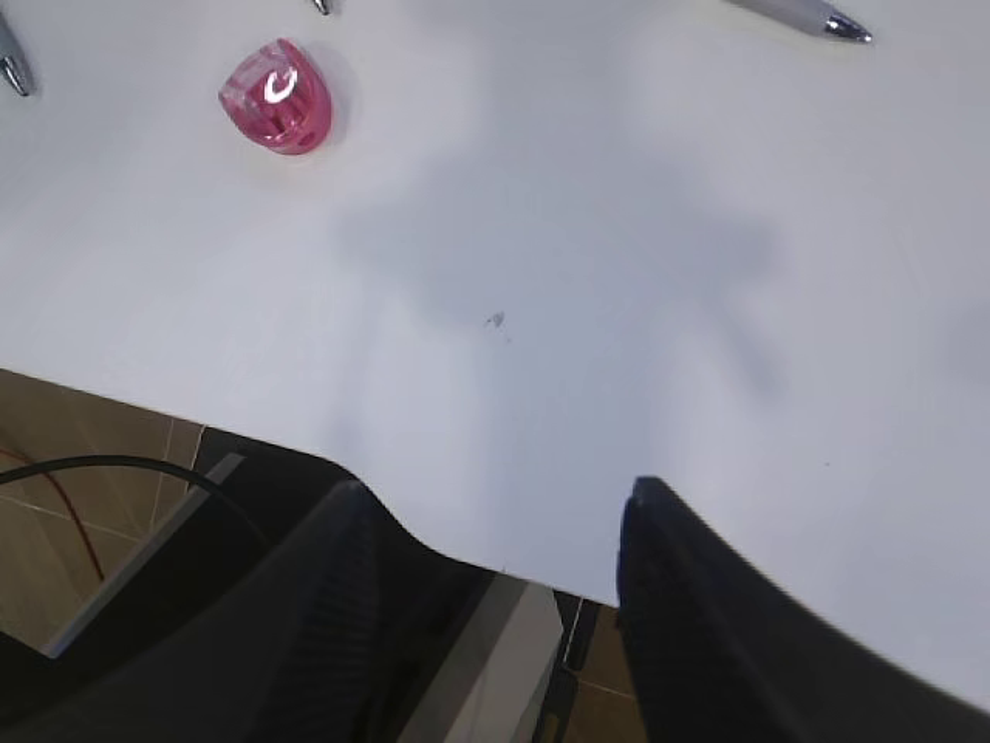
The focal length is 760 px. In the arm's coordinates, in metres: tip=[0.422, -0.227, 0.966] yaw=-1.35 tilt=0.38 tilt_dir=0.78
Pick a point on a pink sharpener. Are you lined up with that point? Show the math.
Pink sharpener: pixel (276, 96)
Spot straight below the gripper: (575, 358)
Error right in the image ~ -0.116 m
Error up in the image ~ 0.100 m
Image right, in the arm's axes = (cos(yaw), sin(yaw)) = (cos(-1.35), sin(-1.35)) = (0.219, -0.976)
Image up, in the arm's axes = (-sin(yaw), cos(yaw)) = (0.976, 0.219)
Move = error right * image right + error up * image up = -0.116 * (0.219, -0.976) + 0.100 * (0.976, 0.219) = (0.072, 0.135) m
Goal = tip + move = (0.422, -0.227) + (0.072, 0.135) = (0.494, -0.092) m
Distance to move = sqrt(0.072**2 + 0.135**2) = 0.153 m
Lined up (within 0.02 m)? 0.153 >= 0.02, so no
